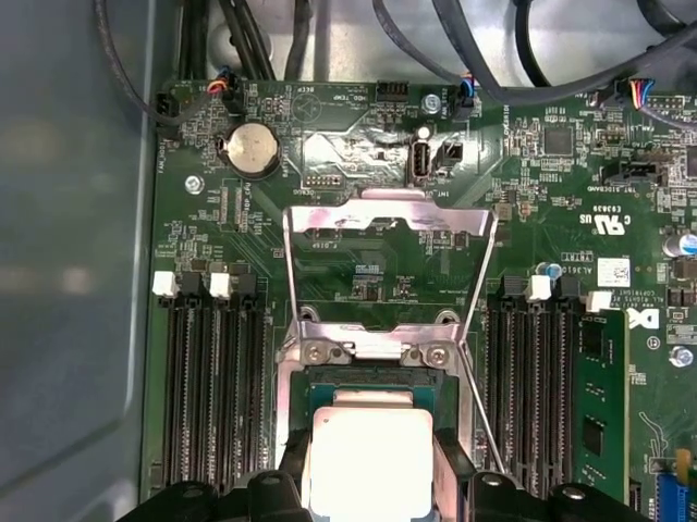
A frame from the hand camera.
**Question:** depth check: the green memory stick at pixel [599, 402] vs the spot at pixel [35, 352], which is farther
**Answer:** The green memory stick at pixel [599, 402].

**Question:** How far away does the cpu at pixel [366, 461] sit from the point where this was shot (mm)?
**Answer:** 149mm.

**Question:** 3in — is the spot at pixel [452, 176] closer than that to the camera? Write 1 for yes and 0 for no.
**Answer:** 0

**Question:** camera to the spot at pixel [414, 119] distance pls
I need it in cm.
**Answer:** 17.5cm.

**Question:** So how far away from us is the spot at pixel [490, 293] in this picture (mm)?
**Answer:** 169mm.

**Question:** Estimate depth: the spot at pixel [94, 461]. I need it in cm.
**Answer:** 14.0cm.

